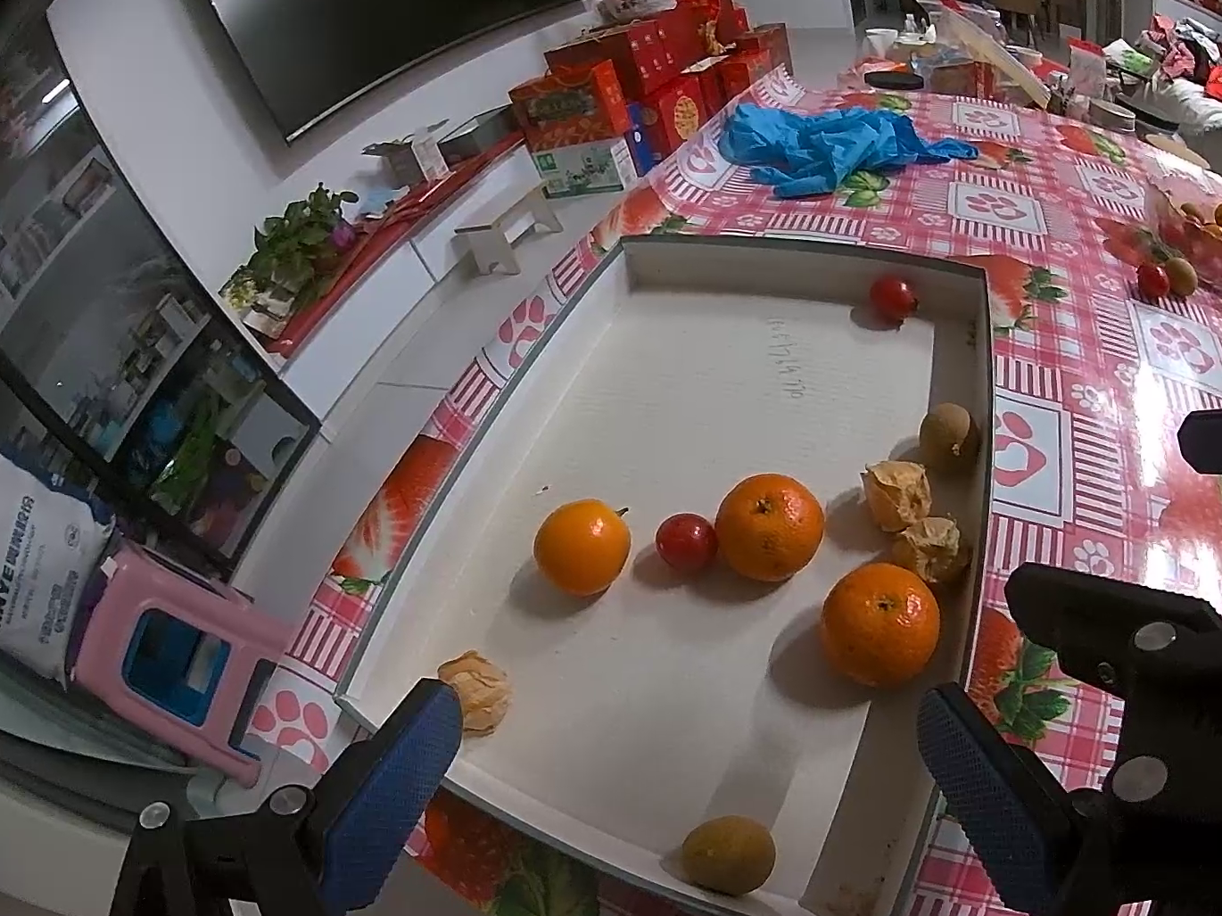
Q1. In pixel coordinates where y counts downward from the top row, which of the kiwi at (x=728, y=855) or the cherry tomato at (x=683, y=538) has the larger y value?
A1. the kiwi

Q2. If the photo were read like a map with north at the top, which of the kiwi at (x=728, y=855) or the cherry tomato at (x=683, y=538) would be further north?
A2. the cherry tomato

